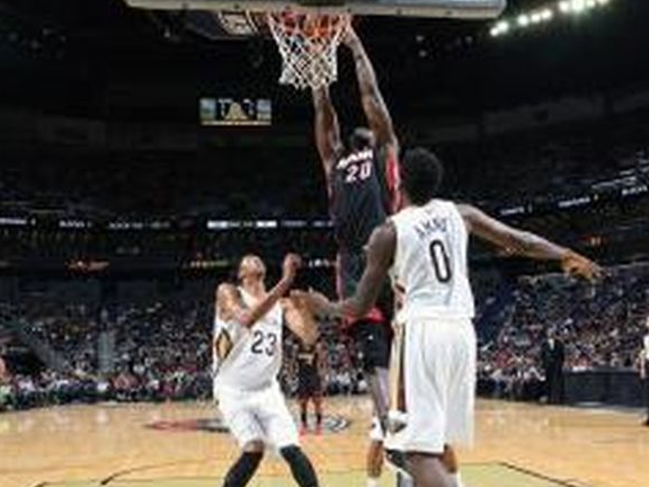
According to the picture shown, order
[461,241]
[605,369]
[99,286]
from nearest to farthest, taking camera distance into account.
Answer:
[461,241]
[605,369]
[99,286]

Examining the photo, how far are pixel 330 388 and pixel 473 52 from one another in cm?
1292

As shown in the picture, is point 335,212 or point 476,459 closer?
point 335,212

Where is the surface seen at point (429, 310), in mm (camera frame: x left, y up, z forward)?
(-531, -338, 5476)

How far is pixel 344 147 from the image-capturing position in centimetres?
835

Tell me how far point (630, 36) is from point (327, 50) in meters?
28.8

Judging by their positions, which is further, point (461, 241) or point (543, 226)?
point (543, 226)

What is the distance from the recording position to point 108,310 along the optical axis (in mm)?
42137

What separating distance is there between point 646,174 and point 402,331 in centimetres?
3196

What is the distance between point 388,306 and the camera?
27.0ft

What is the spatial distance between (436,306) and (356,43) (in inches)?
131

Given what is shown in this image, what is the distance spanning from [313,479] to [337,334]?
32.7m

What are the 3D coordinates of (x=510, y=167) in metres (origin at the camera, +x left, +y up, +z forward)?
(-7.06, 2.88, 41.26)

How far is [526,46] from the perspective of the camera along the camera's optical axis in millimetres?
37828

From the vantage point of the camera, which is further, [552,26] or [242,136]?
[242,136]

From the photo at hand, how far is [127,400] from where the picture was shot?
116 feet

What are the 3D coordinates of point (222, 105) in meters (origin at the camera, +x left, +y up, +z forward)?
(3.84, 5.19, 40.88)

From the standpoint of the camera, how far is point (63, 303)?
41.9 metres

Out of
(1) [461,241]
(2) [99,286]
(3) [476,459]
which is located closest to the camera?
(1) [461,241]

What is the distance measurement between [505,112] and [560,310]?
32.4 feet

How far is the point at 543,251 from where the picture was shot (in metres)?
5.99

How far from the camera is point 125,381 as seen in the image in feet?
118

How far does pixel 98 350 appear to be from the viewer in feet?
131
